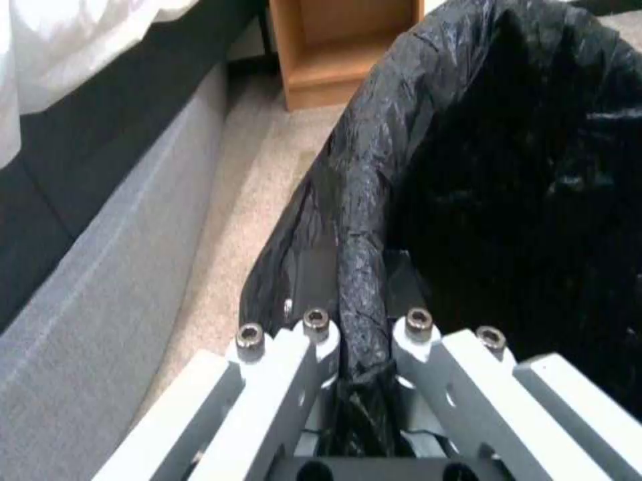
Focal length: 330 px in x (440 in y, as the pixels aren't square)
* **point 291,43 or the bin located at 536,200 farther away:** Point 291,43
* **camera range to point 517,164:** 17.7 centimetres
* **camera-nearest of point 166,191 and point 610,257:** Point 610,257
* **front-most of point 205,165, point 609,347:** Point 609,347
